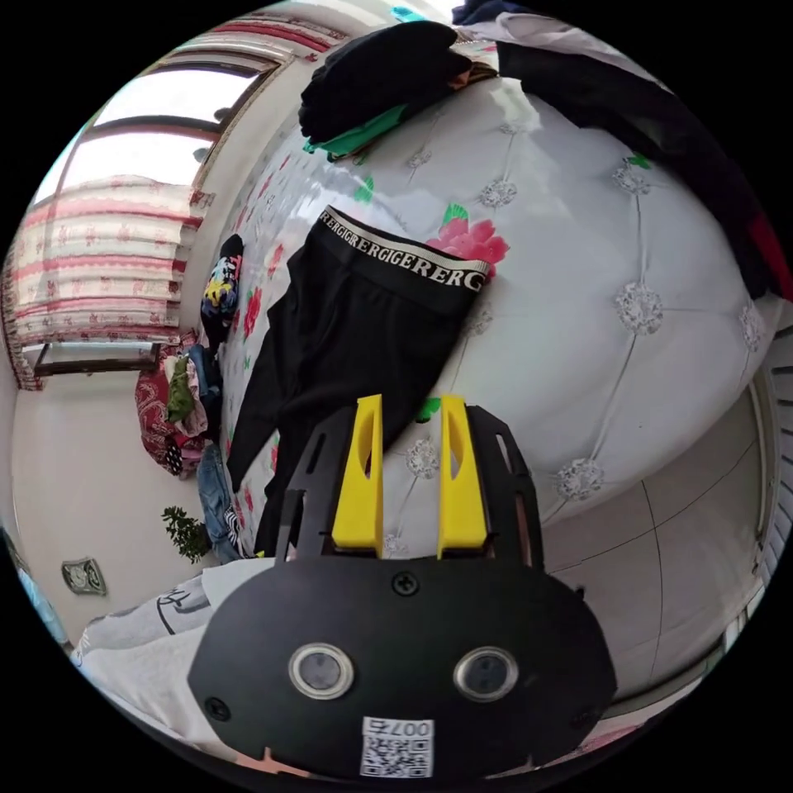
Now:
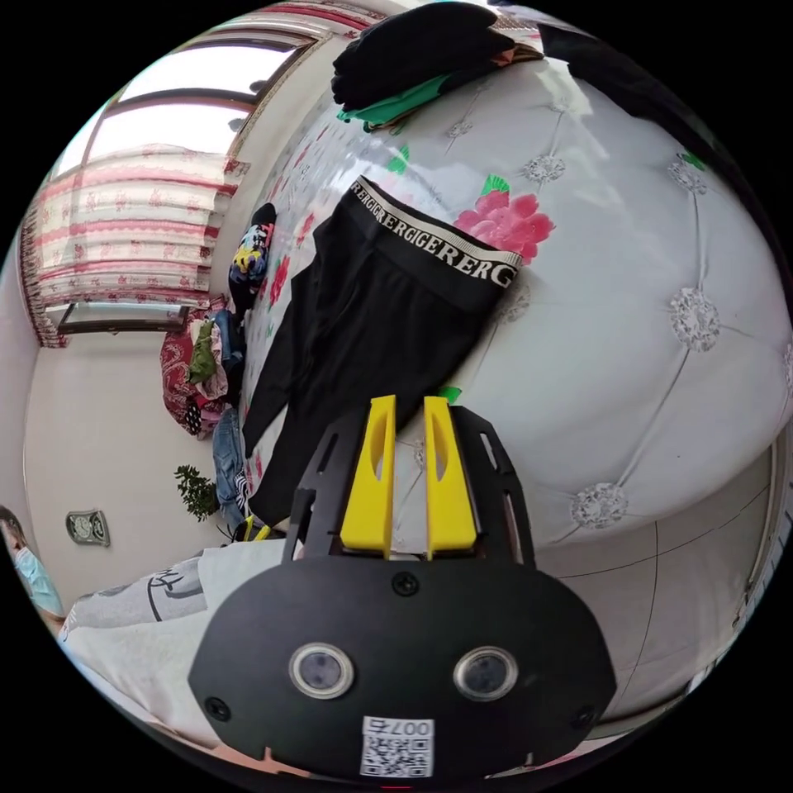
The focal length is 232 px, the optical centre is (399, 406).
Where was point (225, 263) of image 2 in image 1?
[195, 298]
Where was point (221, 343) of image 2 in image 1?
[198, 378]
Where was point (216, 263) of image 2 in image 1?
[185, 298]
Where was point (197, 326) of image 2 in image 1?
[171, 363]
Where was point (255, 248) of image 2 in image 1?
[225, 280]
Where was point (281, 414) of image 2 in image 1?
[267, 444]
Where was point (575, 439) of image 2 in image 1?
[547, 426]
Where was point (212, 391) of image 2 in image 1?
[192, 428]
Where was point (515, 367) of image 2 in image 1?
[487, 372]
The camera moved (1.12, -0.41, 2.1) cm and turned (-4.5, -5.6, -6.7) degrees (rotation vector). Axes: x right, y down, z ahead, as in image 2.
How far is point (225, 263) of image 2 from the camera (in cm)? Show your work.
In image 1: (195, 298)
Lens distortion: too large to triangulate
Depth ≈ 169.6 cm
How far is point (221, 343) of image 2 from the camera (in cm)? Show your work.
In image 1: (198, 378)
Lens distortion: too large to triangulate
Depth ≈ 80.7 cm
